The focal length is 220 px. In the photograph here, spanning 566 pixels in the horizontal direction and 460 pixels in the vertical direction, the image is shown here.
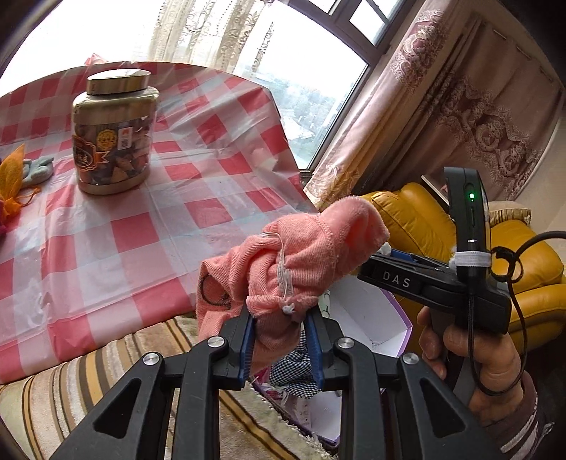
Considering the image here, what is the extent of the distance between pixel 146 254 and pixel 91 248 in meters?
0.074

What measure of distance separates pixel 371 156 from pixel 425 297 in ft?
4.132

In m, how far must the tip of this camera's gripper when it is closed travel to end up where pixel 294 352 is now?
0.183

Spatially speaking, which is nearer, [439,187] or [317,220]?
[317,220]

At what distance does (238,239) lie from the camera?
29.1cm

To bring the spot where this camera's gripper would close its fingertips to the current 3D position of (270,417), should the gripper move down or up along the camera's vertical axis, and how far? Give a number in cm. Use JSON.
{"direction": "down", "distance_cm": 10.3}

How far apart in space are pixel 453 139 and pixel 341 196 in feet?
3.579

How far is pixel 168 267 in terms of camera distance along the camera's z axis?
22.1 cm

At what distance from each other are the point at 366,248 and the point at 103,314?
23.1cm

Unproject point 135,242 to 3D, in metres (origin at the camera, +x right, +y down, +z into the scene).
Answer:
(-0.171, -0.003, 0.220)

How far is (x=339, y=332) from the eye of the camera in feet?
0.284

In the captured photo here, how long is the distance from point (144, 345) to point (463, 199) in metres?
0.263

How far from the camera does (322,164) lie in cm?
122.3

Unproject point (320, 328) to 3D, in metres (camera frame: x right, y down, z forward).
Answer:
(0.018, 0.037, 0.089)

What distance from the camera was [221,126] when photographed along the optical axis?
16.22 inches

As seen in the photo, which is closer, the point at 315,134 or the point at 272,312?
the point at 272,312

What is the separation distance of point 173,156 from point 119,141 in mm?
170

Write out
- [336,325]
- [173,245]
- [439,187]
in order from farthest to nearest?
[439,187], [173,245], [336,325]

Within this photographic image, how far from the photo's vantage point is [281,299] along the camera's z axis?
9.9cm

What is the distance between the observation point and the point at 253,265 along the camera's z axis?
10.9 cm

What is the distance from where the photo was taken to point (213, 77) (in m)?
0.435

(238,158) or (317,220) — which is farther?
(238,158)

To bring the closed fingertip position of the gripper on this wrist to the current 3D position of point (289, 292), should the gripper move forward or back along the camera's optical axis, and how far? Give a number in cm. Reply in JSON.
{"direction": "back", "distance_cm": 3.0}

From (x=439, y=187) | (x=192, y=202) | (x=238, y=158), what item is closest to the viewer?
(x=192, y=202)

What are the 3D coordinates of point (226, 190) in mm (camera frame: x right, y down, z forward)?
(-88, -90, 352)

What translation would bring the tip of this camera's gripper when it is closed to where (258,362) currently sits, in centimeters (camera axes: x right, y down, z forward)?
(-1.1, 3.1, -2.1)

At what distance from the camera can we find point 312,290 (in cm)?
10.3
